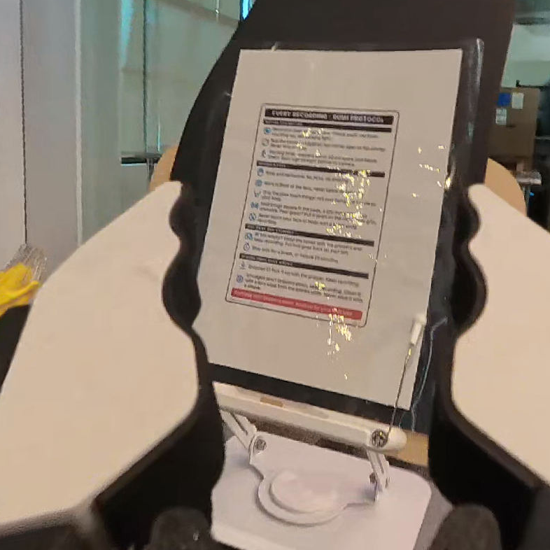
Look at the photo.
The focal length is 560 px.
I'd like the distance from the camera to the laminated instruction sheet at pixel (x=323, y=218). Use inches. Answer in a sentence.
In this image, the depth of the laminated instruction sheet at pixel (x=323, y=218) is roughly 18.3 in.
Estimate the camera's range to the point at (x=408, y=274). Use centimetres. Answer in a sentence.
The range from the camera to the point at (x=408, y=274) is 43.0 cm.
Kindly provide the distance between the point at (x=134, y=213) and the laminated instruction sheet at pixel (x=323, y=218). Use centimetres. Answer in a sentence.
A string stretched from the point at (x=134, y=213) to the laminated instruction sheet at pixel (x=323, y=218) would measure 35.7 cm.
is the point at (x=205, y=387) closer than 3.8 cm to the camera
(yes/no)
No.
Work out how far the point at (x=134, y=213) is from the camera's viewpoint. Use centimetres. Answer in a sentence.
The depth of the point at (x=134, y=213) is 11.6 cm.
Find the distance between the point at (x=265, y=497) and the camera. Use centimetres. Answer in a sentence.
From the viewpoint of this photo, the point at (x=265, y=497) is 56.0 cm away.
